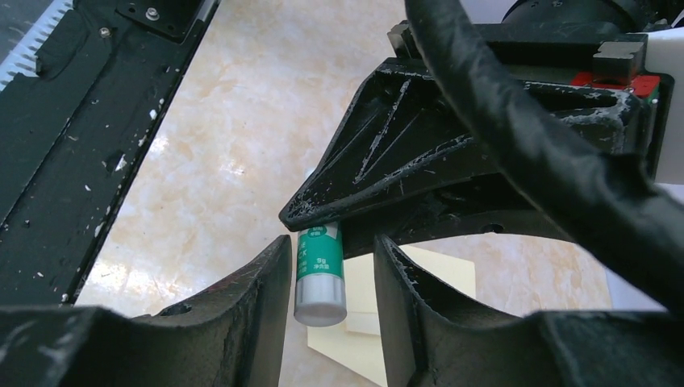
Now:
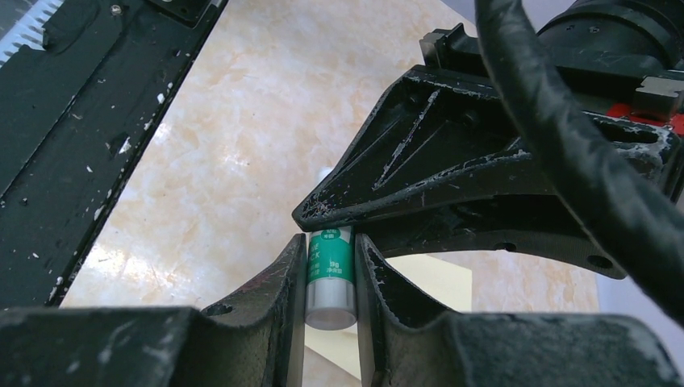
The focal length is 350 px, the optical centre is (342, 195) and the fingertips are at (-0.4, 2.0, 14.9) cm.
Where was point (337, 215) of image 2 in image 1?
[321, 212]
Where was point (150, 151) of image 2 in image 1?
[145, 167]
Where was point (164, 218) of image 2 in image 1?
[163, 230]
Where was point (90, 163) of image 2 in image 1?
[88, 182]
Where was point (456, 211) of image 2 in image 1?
[441, 198]
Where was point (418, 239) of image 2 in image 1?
[404, 229]
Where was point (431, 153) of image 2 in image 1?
[407, 142]
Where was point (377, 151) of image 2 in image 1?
[356, 146]
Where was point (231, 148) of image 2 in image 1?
[225, 158]
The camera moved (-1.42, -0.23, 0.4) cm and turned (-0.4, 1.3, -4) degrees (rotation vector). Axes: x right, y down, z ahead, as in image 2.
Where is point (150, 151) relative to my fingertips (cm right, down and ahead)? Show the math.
Match in image 1: (145, 167)
Lens distortion: small
With the camera's turn undone = (145, 167) rotated by (0.4, -1.3, 4) degrees = (137, 150)
Parallax in x = 137 - 150 = -13 px
Pixels from centre = 137 - 342 = -205 px
Depth = (focal length × move right - pixels from centre × move ahead) / parallax = (350 × (-1.42) - (-205) × 0.4) / (-13) = (-497 - (-82)) / (-13) = -415 / (-13) = 31.9 cm
Right of the camera ≈ -17.7 cm
Down from the camera ≈ -4.0 cm
From the fingertips = (right, down, depth) - fingertips = (-17.7, -4.0, 31.9) - (-0.4, 2.0, 14.9) = (-17.3, -6.0, 17.0) cm
Between the fingers? no
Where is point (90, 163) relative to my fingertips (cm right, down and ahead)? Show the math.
Match in image 1: (88, 182)
Lens distortion: small
With the camera's turn undone = (88, 182) rotated by (0.4, -1.3, 4) degrees = (77, 161)
Parallax in x = 77 - 90 = -13 px
Pixels from centre = 77 - 342 = -265 px
Depth = (focal length × move right - pixels from centre × move ahead) / parallax = (350 × (-1.42) - (-265) × 0.4) / (-13) = (-497 - (-106)) / (-13) = -391 / (-13) = 30.1 cm
Right of the camera ≈ -21.9 cm
Down from the camera ≈ -2.8 cm
From the fingertips = (right, down, depth) - fingertips = (-21.9, -2.8, 30.1) - (-0.4, 2.0, 14.9) = (-21.5, -4.8, 15.2) cm
Between the fingers? no
